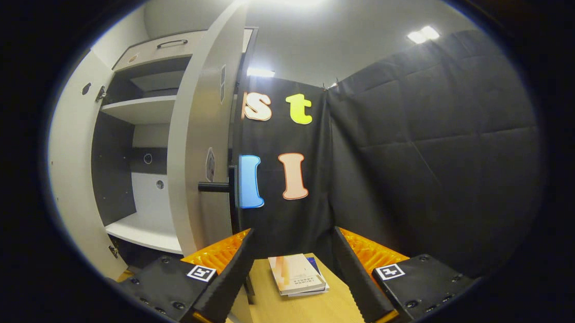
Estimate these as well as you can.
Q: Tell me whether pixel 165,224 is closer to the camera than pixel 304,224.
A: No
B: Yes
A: B
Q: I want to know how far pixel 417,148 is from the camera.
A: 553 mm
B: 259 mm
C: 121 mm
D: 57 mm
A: A
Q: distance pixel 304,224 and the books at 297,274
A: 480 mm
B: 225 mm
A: A
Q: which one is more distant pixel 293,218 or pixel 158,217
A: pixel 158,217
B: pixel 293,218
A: B
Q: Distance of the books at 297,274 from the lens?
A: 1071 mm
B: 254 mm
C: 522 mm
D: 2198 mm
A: C
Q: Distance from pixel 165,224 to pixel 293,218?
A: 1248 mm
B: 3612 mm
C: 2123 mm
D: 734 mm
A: D
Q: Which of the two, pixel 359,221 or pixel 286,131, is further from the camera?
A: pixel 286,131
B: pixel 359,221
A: A
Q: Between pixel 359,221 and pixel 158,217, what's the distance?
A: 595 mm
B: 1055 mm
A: B
